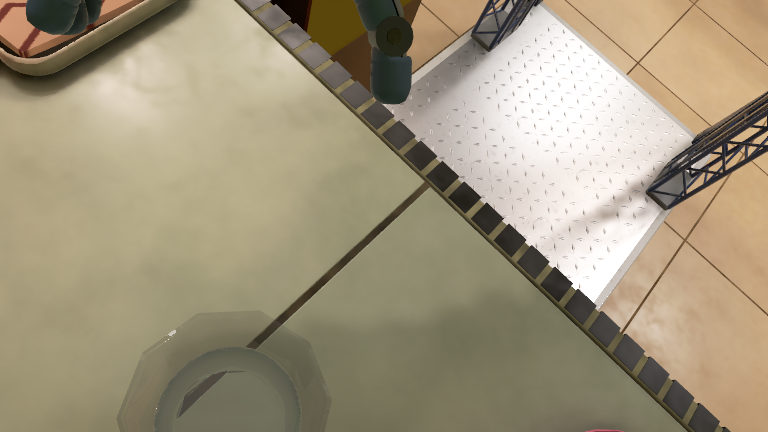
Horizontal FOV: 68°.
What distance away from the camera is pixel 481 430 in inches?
12.61

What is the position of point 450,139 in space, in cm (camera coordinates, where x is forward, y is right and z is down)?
(115.7, 13.5, -15.6)

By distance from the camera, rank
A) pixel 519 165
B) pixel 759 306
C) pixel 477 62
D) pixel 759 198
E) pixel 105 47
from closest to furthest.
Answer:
pixel 105 47 < pixel 519 165 < pixel 477 62 < pixel 759 306 < pixel 759 198

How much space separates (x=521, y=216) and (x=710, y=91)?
3.140ft

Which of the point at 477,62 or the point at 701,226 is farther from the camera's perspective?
the point at 701,226

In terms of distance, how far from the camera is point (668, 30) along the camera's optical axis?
1741mm

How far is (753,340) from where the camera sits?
4.457 ft

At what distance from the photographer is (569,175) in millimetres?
1193

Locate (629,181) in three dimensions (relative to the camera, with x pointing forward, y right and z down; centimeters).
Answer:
(122.6, 53.0, -7.4)

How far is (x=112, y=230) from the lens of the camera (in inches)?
12.42

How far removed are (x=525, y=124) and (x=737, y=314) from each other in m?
0.722

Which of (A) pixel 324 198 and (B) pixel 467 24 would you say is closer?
(A) pixel 324 198

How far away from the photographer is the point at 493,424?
323 mm

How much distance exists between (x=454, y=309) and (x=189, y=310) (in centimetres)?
15.3

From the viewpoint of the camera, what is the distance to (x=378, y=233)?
0.355 m

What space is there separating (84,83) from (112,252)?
0.368 ft

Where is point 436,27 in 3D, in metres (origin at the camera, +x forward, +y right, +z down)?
(1.515, 0.140, -0.503)

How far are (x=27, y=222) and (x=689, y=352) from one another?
1.373 metres

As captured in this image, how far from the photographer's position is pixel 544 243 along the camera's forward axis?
43.77 inches

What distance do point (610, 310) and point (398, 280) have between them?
3.590ft

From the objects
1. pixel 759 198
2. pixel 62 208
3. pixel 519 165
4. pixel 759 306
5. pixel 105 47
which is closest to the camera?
pixel 62 208

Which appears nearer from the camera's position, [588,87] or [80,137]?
[80,137]

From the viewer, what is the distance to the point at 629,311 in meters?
1.308
